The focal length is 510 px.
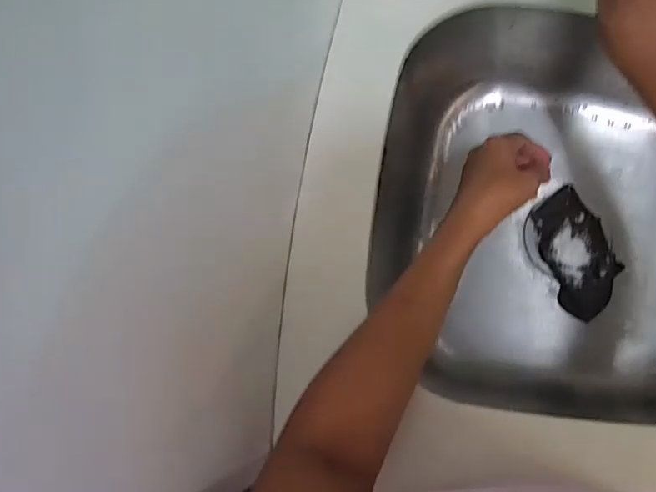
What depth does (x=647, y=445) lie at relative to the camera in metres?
0.328

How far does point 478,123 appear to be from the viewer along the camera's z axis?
0.609m

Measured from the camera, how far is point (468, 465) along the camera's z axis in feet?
1.198

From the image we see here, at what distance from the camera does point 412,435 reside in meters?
0.385

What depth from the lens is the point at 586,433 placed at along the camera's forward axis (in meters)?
0.345

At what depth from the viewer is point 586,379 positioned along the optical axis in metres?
0.546

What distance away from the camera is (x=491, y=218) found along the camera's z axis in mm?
369

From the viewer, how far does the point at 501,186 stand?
0.374 m

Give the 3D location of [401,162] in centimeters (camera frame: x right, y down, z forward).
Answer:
(8.0, -9.6, 58.3)

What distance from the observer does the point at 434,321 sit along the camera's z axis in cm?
36.2
